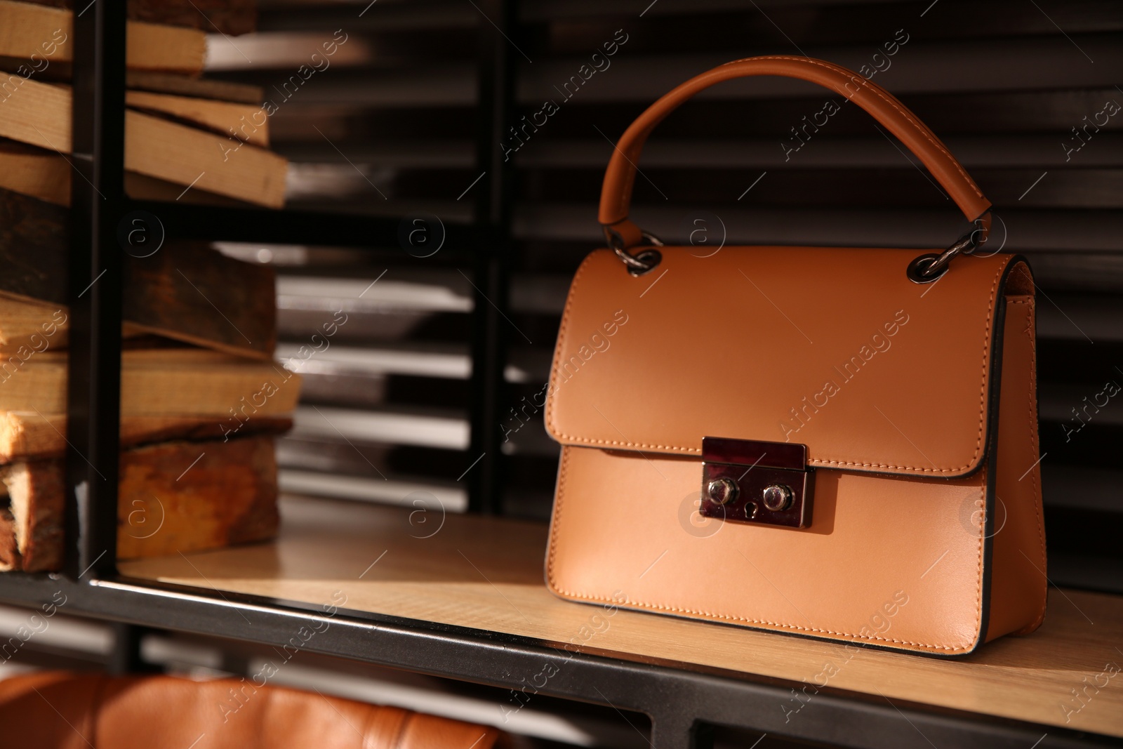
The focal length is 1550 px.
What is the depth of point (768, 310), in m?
0.740
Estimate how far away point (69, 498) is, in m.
0.790
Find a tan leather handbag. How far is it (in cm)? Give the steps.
Position in the image: (802, 420)
Edges: (568, 303), (1044, 550)
Apparent size = √((1044 - 568)² + (550 - 303)²) = 536 px
Real size ≈ 25.1 cm
Depth = focal length × real size / apparent size = 1550 × 25.1 / 536 = 72.6 cm
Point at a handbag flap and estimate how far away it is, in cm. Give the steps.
Position in the image: (782, 355)
Edges: (556, 352), (991, 359)
Apparent size = √((991 - 556)² + (359 - 352)²) = 435 px
Real size ≈ 20.6 cm
Depth = focal length × real size / apparent size = 1550 × 20.6 / 435 = 73.4 cm
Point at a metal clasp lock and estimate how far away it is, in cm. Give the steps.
Position in the image: (756, 482)
Edges: (702, 469), (811, 494)
Apparent size = √((811 - 702)² + (494 - 469)²) = 112 px
Real size ≈ 5.2 cm
Depth = focal length × real size / apparent size = 1550 × 5.2 / 112 = 72.0 cm
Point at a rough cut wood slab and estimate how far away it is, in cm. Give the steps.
Position in the image: (208, 114)
Edges: (125, 95), (269, 129)
Apparent size = √((269 - 125)² + (129 - 95)²) = 148 px
Real size ≈ 8.3 cm
Depth = focal length × real size / apparent size = 1550 × 8.3 / 148 = 86.9 cm
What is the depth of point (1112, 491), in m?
0.855
